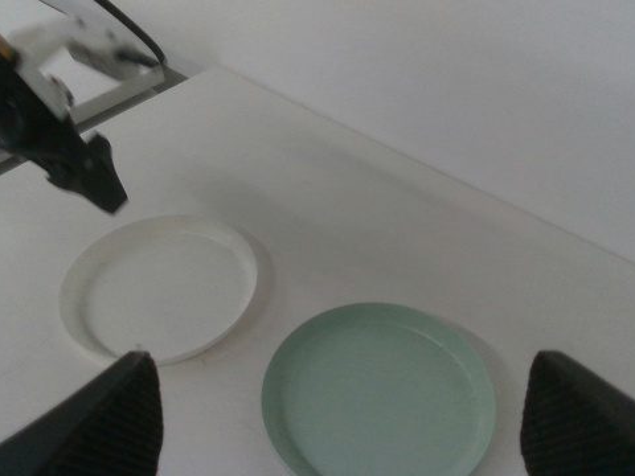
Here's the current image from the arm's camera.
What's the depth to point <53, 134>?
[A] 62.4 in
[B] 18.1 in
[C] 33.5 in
B
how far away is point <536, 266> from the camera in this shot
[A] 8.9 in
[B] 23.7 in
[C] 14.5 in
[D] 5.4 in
B
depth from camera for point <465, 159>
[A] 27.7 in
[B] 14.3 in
A
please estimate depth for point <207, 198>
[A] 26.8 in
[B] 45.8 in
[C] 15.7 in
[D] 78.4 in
A
